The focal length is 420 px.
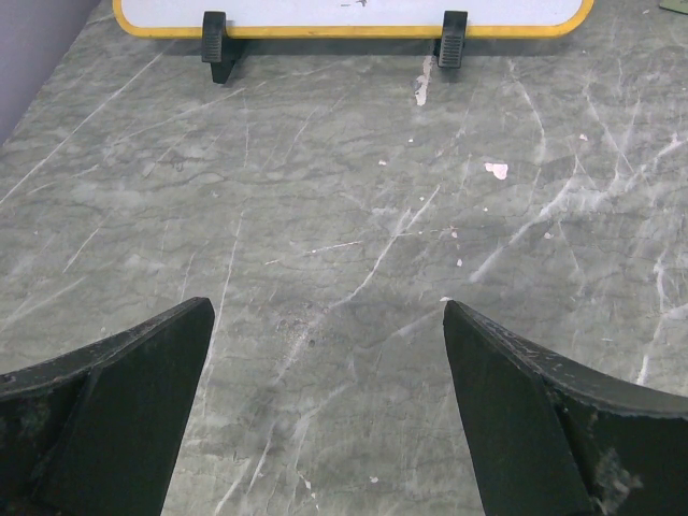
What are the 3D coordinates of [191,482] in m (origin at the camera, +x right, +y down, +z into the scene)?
(-0.063, 0.092, 0.174)

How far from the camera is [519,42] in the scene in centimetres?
27.4

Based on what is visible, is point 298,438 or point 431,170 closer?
point 298,438

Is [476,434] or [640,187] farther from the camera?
[640,187]

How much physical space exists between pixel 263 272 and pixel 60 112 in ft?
0.687

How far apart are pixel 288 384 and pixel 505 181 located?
0.153m

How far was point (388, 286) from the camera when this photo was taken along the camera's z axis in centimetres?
20.5

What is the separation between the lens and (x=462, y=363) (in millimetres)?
124

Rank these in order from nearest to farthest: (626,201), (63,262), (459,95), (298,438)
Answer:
1. (298,438)
2. (626,201)
3. (63,262)
4. (459,95)

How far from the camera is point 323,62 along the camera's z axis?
28.7 cm

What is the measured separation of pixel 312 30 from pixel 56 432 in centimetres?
25.8

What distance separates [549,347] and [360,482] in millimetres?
98

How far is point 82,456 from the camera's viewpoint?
77mm

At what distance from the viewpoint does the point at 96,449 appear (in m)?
0.082

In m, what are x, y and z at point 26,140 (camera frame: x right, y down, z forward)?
(-0.217, -0.082, 0.285)

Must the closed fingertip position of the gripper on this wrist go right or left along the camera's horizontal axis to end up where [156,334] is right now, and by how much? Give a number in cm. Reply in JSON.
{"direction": "left", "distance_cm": 4.8}

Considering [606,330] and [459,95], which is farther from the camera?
[459,95]

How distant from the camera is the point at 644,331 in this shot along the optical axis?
0.181 meters

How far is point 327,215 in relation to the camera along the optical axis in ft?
0.748

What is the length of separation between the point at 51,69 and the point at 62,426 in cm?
38.2

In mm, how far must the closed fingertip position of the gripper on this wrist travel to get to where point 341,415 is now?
56

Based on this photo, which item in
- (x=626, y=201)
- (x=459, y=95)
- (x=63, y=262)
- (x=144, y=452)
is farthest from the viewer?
(x=459, y=95)

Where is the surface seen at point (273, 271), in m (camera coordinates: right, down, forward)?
(-0.035, 0.005, 0.216)

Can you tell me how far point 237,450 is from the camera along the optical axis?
6.99 inches

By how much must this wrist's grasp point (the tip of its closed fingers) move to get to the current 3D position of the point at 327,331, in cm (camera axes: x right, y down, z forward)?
(-0.9, 1.4, 4.8)

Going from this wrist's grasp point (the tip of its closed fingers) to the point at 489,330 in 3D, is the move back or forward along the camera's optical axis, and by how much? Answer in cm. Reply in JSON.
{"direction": "back", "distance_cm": 3.7}

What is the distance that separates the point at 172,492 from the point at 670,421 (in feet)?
0.602
